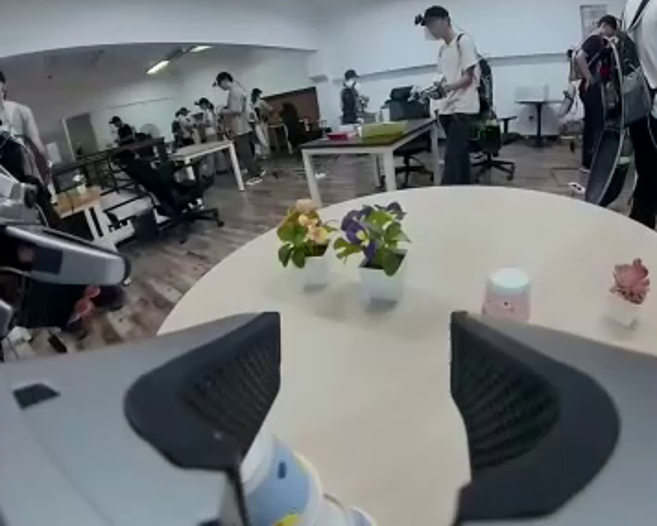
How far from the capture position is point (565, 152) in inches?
111.98

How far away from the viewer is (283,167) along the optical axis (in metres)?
4.77

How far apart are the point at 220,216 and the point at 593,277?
3.35 m

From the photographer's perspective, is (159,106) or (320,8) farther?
(159,106)

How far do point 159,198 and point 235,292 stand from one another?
2.58m

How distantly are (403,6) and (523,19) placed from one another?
205.7 cm

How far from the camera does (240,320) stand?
3.85 inches

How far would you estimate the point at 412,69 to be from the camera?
3.86 metres

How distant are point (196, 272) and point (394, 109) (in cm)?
258.7

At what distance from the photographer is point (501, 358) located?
0.07 metres

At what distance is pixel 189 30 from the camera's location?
2619mm

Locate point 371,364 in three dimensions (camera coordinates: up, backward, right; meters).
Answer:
(-0.133, -0.366, 0.053)

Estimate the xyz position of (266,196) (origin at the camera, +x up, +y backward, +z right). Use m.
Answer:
(0.830, -3.532, -0.813)

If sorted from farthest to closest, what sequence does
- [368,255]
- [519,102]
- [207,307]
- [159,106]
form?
[159,106] > [519,102] > [207,307] > [368,255]

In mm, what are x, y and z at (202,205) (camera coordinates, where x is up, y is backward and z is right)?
(620, -3203, -1523)

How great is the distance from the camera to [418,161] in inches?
128.70

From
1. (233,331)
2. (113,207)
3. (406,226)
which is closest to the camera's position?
(233,331)

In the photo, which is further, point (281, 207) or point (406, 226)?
point (281, 207)

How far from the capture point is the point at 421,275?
0.49m

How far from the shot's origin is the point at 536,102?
2970mm

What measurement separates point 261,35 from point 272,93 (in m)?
1.65

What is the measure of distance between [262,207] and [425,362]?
3119mm

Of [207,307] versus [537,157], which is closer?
[207,307]
